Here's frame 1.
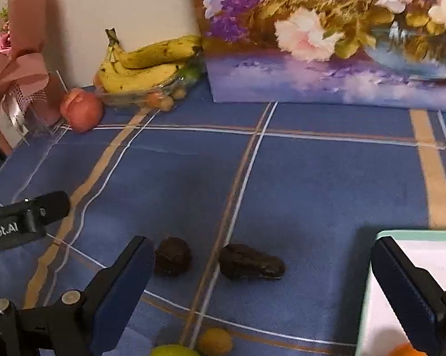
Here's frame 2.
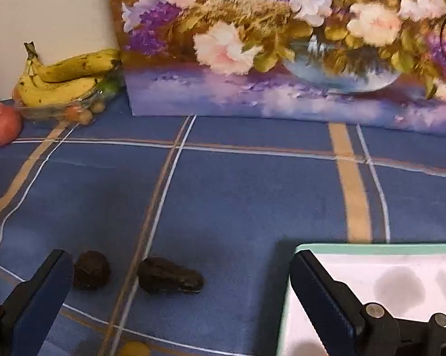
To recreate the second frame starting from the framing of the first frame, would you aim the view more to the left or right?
Right

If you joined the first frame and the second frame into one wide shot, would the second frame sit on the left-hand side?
No

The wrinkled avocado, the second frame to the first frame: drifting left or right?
Right

